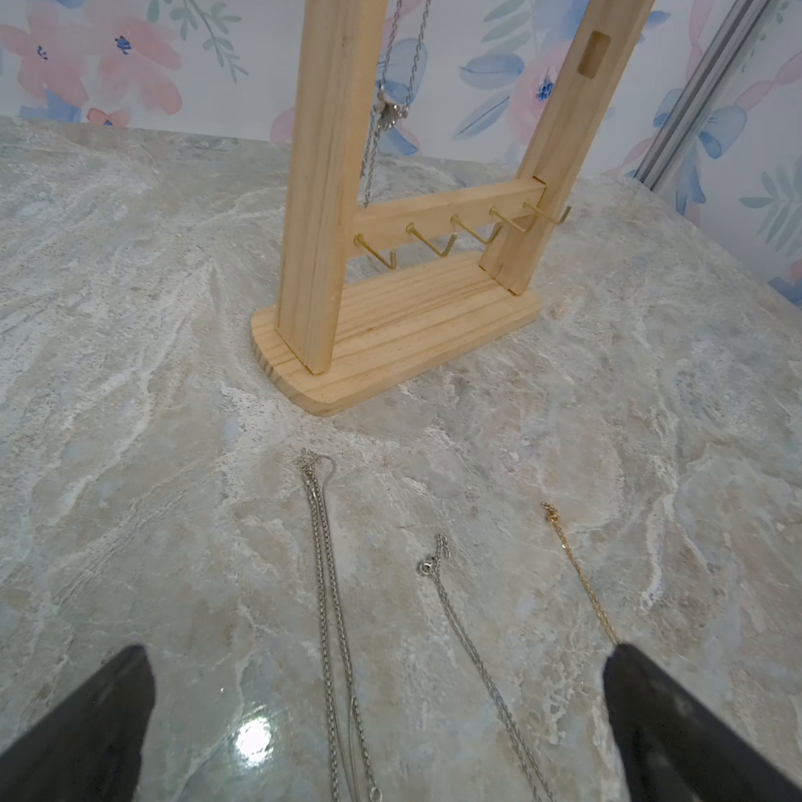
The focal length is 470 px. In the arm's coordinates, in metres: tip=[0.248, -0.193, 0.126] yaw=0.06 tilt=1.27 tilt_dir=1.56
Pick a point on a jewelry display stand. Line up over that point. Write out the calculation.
Jewelry display stand: pixel (403, 314)
Spot straight below the gripper: (309, 771)
Offset right in the image ~ 0.039 m
Offset up in the image ~ 0.255 m
Image right, in the arm's axes = (cos(yaw), sin(yaw)) = (cos(0.06), sin(0.06)) = (0.998, 0.060)
Image up, in the arm's axes = (-sin(yaw), cos(yaw)) = (-0.060, 0.998)
Move = offset right * image right + offset up * image up = 0.039 * (0.998, 0.060) + 0.255 * (-0.060, 0.998) = (0.024, 0.257) m
New position = tip + move = (0.248, -0.193) + (0.024, 0.257) = (0.272, 0.064) m
Length of the move = sqrt(0.024**2 + 0.257**2) = 0.258 m
Lined up before the move (within 0.02 m)? 0.258 >= 0.02, so no
